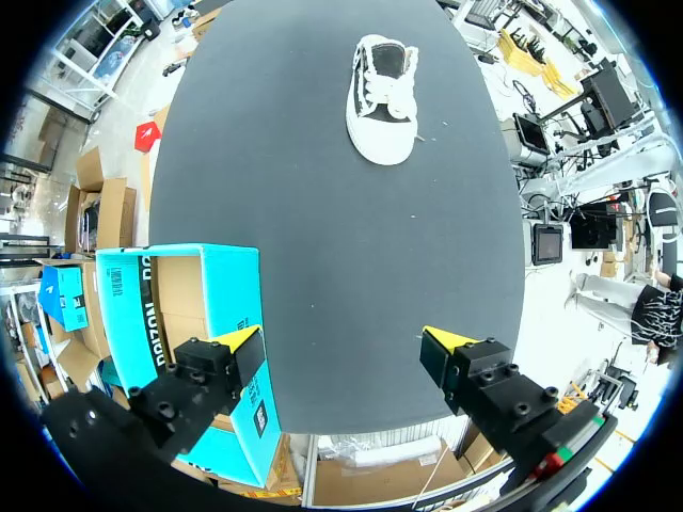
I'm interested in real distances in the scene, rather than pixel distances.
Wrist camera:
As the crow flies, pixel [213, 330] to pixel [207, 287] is 4.0 centimeters.
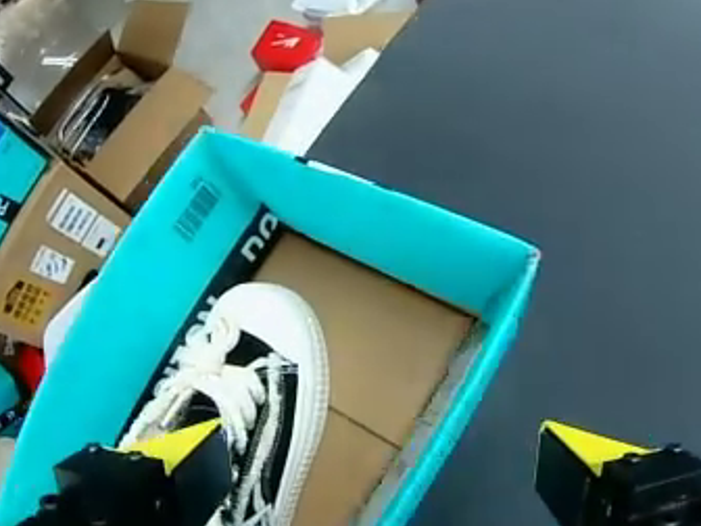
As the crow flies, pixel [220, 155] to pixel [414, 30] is 31.4 centimeters.
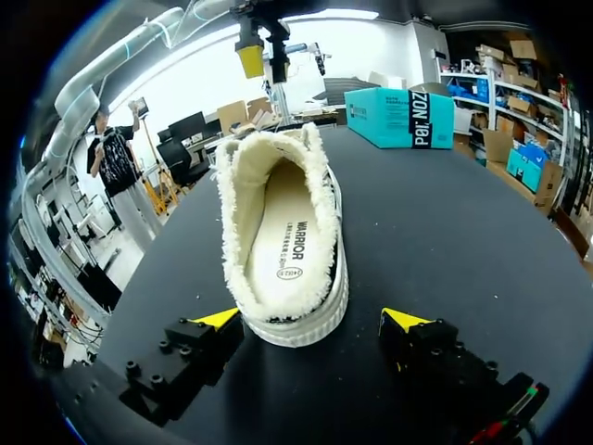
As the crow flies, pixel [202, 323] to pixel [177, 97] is 384.9 centimeters.
